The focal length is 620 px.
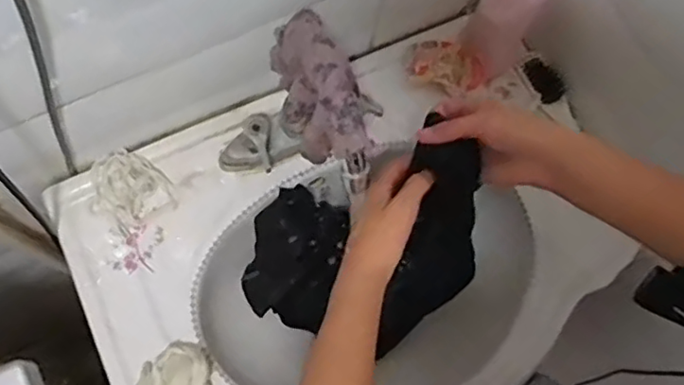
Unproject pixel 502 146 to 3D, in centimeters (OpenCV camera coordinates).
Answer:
(13.2, -3.8, 52.4)

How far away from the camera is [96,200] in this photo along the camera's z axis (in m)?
0.694

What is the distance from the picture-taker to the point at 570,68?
73.6 centimetres

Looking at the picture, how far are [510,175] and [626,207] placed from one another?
0.099 m

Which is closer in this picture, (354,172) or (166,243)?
(354,172)

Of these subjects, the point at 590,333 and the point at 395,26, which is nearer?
the point at 395,26

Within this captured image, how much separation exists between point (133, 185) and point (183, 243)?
85 mm

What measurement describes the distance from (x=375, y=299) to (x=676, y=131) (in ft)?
1.136

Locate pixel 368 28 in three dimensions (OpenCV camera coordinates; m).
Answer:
(0.030, -0.194, 0.752)

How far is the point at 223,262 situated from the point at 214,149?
138 millimetres

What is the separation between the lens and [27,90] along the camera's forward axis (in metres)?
0.524

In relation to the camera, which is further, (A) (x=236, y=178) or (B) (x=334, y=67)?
(A) (x=236, y=178)

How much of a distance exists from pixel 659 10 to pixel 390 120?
0.302 m

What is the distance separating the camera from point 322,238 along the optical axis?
73.8 cm

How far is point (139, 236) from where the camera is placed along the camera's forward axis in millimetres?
686

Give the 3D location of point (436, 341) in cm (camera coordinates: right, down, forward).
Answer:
(10.9, 17.3, 71.7)

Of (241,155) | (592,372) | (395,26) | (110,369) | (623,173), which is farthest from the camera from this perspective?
(592,372)

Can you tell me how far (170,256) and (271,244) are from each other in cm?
11.9

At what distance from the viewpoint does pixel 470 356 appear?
27.70 inches

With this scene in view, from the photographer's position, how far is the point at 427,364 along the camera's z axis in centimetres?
70.3

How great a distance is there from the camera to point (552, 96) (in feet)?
2.596

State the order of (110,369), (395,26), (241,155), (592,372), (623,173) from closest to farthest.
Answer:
(623,173)
(110,369)
(241,155)
(395,26)
(592,372)

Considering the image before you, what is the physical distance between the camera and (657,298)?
0.500 meters
